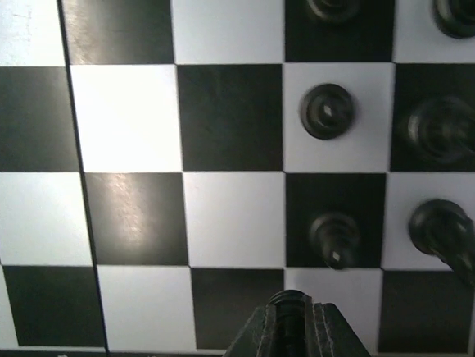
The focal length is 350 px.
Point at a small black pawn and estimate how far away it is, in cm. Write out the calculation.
Position in the image: (326, 107)
Edges: (300, 111), (355, 111)
Size in the image = 355 - 300 = 55 px
Real size ≈ 1.5 cm
Distance = focal length × real size / size in the image = 350 × 1.5 / 55 = 9.5 cm
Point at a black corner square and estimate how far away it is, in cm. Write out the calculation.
Position in the image: (229, 94)
Edges: (229, 65), (231, 170)
Size in the image = √((231 - 229)² + (170 - 65)²) = 105 px
Real size ≈ 3.1 cm
Distance = focal length × real size / size in the image = 350 × 3.1 / 105 = 10.3 cm
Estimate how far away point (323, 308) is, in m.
0.088
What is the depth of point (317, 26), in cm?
9.8
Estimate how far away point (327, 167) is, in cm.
10.7
